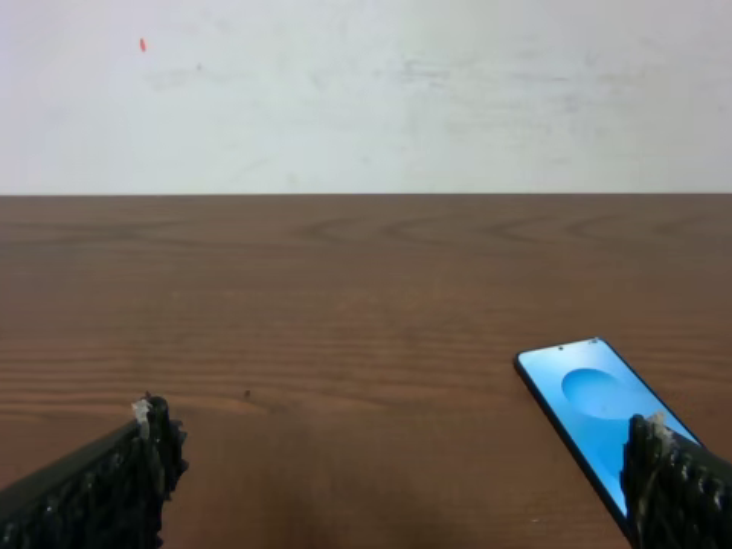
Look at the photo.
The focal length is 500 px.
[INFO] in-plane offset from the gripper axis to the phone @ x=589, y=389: 121 mm right and 138 mm down
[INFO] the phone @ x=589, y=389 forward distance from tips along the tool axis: 187 mm
